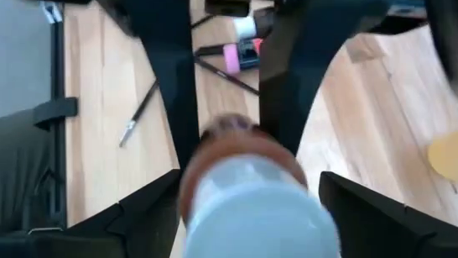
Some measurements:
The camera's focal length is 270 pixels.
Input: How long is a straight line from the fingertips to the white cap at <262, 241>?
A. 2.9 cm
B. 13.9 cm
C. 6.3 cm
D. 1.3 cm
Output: C
